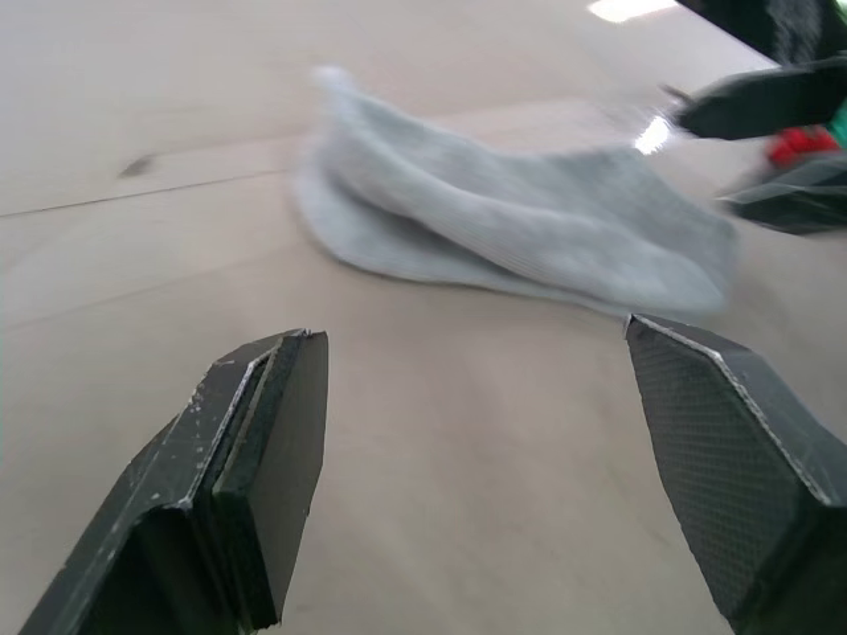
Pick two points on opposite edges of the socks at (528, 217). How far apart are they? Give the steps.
True span ≈ 19.6 cm
Edges: (304, 157), (734, 272)
Span in pixels = √((734 − 304)² + (272 − 157)²) = 445 px
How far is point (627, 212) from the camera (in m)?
0.244
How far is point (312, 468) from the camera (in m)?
0.082
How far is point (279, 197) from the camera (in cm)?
19.4
